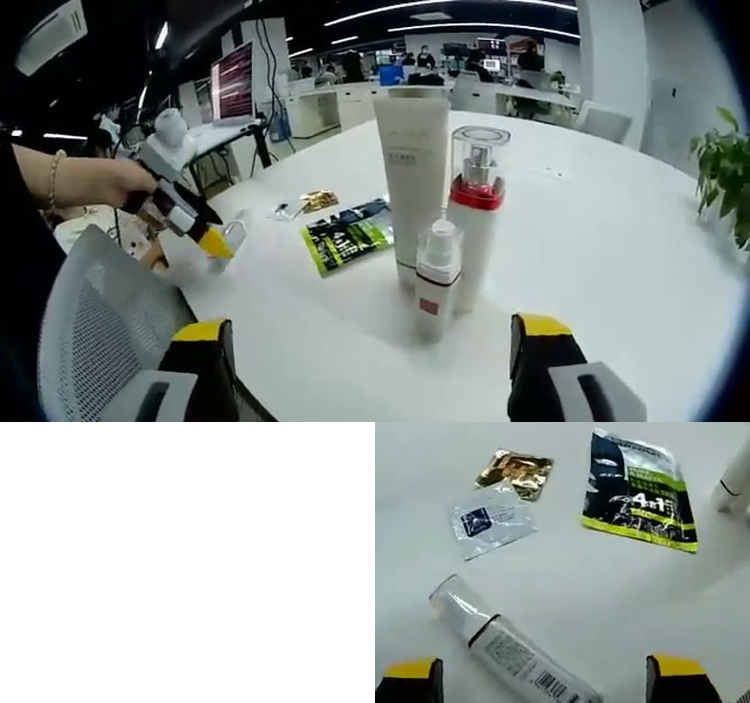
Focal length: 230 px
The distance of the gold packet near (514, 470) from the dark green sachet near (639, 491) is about 0.130 meters.
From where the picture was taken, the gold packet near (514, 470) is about 0.219 meters away.
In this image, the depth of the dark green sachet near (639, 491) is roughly 0.223 meters.
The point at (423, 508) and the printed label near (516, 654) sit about 0.163 meters from each other.
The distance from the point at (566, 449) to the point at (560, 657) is 0.215 meters.
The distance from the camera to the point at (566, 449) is 0.244 meters.
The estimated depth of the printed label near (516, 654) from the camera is 0.120 meters.
